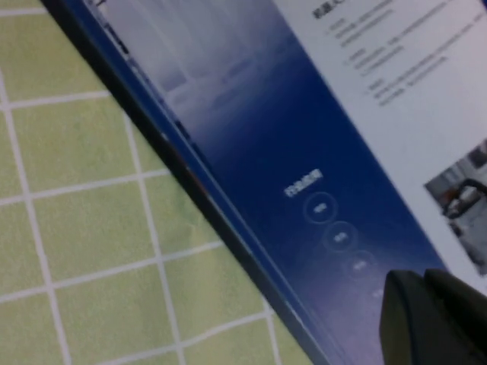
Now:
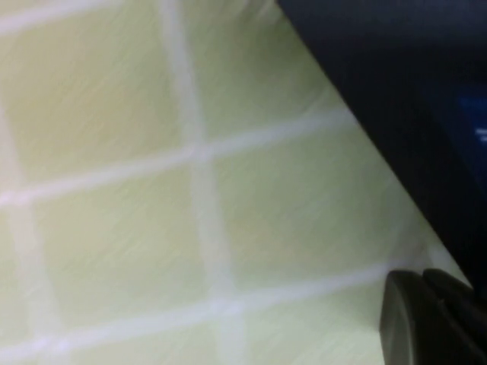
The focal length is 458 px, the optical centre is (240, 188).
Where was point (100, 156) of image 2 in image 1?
[83, 96]
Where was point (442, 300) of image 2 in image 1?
on the gripper
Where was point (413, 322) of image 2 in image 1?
on the gripper
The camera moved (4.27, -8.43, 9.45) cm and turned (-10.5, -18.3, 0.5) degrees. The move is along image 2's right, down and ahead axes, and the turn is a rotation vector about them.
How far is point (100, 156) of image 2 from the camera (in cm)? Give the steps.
Match in image 1: (83, 96)
Lens distortion: small
Corrected for the turn = (83, 96) rotated by (10.5, 18.3, -0.5) degrees = (230, 12)
Shift in y = 12 - 156 = -144 px
Pixels from centre = 12 - 188 = -176 px
Depth = (focal length * move down - pixels from centre * move ahead) / shift = (458 * (-8.43) - (-176) * 9.45) / (-144) = (-3860.94 - (-1663.2)) / (-144) = -2197.74 / (-144) = 15.3 cm
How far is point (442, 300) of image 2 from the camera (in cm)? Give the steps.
Match in image 1: it moves with the camera, so can't triangulate
Estimated depth: about 9.4 cm
